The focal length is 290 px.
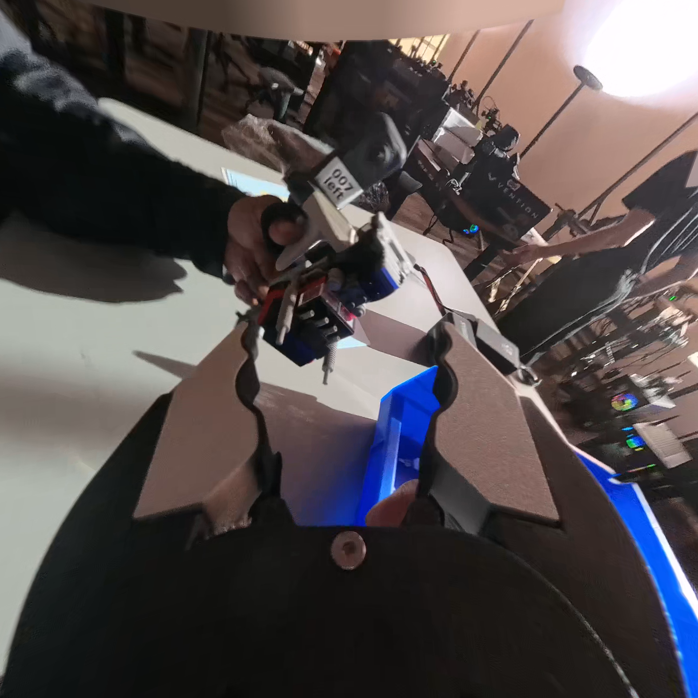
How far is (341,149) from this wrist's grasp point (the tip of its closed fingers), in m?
0.196

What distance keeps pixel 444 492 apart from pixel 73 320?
0.315 m

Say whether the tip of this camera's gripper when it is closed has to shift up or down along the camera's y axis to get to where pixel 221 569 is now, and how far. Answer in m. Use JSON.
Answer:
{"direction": "down", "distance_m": 0.051}

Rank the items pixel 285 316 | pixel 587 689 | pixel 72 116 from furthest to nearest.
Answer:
1. pixel 72 116
2. pixel 285 316
3. pixel 587 689

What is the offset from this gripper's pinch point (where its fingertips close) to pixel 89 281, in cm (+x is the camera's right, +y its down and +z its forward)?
(-24.0, -4.9, 12.0)

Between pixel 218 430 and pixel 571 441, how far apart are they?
108.95 inches

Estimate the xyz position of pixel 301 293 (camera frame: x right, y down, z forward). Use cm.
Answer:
(-2.6, -3.0, 16.1)

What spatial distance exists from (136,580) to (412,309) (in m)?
0.509

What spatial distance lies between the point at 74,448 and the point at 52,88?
0.311m

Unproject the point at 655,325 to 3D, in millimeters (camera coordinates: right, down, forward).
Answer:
(2335, -179, 2232)

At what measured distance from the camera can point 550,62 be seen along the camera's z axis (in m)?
3.634

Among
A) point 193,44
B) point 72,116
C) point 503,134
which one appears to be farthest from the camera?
point 193,44

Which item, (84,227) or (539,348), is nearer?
(84,227)

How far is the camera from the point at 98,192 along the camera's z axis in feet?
0.858

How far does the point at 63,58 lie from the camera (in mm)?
1745

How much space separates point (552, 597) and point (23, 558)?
10.07 inches

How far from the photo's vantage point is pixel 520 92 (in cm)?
388.6

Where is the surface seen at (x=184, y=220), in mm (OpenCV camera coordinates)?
(-151, -118, 269)

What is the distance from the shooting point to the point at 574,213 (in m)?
2.553

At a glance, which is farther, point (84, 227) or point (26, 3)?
point (26, 3)

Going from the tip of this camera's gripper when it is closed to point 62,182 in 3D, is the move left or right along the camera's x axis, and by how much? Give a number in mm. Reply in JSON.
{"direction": "left", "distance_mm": 249}

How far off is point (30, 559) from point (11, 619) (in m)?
0.026

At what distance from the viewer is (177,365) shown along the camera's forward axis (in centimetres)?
26.6

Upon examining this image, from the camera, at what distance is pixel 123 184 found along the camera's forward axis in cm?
26.2

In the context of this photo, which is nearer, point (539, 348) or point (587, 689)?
point (587, 689)

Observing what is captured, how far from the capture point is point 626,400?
2.171 metres

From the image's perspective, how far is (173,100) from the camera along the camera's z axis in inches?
87.42
